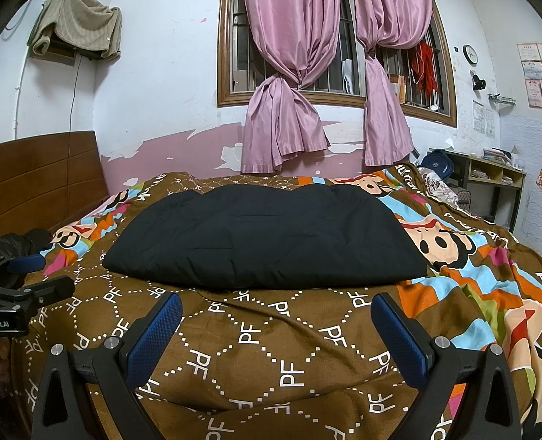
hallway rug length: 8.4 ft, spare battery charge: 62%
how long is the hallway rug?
8.4 ft
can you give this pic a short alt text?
gripper over a patterned bedspread in a bedroom
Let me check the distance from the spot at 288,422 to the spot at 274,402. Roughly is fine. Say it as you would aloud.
forty-three millimetres
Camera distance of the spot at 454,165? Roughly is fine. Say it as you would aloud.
one thousand forty-eight millimetres
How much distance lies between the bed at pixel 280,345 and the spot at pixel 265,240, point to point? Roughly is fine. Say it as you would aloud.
one hundred forty millimetres
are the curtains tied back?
yes, they are
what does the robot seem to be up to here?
maybe making the bed
